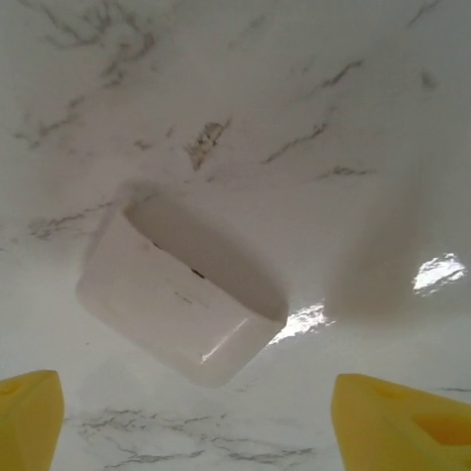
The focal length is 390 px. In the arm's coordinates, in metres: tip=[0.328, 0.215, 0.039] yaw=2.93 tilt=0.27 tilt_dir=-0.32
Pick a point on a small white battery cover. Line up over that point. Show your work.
Small white battery cover: at (180, 297)
Going straight down, the gripper lands at: (222, 327)
Offset right in the image ≈ -0.012 m
Offset up in the image ≈ 0.009 m
Image right, in the arm's axes = (cos(yaw), sin(yaw)) = (cos(2.93), sin(2.93)) = (-0.978, 0.210)
Image up, in the arm's axes = (-sin(yaw), cos(yaw)) = (-0.210, -0.978)
Move = offset right × image right + offset up × image up = -0.012 × (-0.978, 0.210) + 0.009 × (-0.210, -0.978) = (0.010, -0.011) m
New position = tip + move = (0.328, 0.215) + (0.010, -0.011) = (0.338, 0.204) m
Length of the move = √(0.010² + (-0.011)²) = 0.015 m
Already lined up (within 0.02 m)? 0.015 < 0.02, so yes
